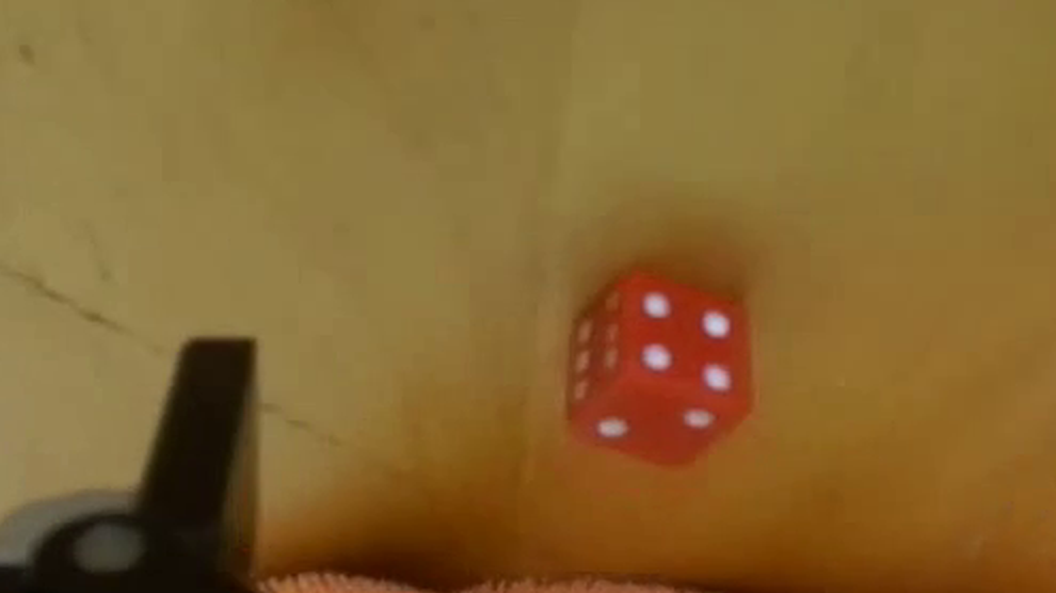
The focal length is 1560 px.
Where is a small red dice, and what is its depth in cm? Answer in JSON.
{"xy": [658, 372], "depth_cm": 17.0}
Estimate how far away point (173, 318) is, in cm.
19.3
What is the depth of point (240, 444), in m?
0.14
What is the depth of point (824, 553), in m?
0.22
